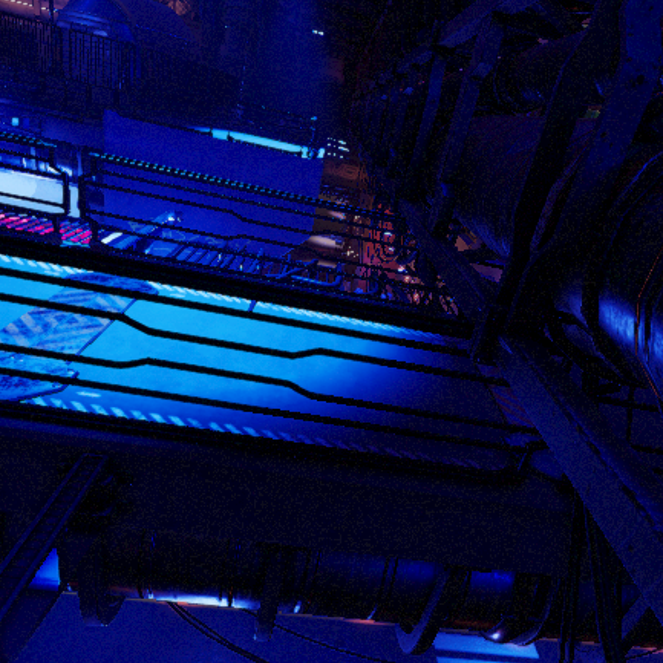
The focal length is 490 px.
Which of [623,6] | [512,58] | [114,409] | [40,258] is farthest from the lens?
[512,58]

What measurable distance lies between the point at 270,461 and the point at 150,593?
207cm

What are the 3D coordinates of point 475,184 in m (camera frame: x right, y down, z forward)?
(1.40, -1.41, 4.71)

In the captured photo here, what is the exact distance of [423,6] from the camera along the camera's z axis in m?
9.67

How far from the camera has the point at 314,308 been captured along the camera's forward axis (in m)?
3.16

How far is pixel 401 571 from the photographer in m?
4.37

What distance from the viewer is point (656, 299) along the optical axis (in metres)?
1.97

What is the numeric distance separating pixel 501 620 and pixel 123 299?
535 centimetres

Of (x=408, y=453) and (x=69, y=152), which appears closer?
(x=408, y=453)

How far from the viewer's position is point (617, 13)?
2398 mm

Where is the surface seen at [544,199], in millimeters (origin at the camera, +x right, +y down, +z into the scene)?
(1298, -793, 2934)

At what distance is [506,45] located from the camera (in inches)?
307

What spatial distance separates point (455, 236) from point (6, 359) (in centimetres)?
528

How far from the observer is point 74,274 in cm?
630

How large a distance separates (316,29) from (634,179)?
32.0 m

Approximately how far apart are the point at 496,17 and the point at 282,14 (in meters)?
43.8

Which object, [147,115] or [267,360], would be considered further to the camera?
[147,115]

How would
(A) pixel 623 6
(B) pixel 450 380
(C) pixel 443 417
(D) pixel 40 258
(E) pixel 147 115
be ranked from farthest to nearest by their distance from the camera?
(E) pixel 147 115
(B) pixel 450 380
(C) pixel 443 417
(D) pixel 40 258
(A) pixel 623 6

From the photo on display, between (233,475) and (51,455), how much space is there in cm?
121

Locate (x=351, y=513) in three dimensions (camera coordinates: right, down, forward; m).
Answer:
(0.15, 1.36, 3.59)

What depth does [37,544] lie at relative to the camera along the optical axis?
2.70 m

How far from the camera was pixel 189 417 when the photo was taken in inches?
162

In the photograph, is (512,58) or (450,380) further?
(512,58)
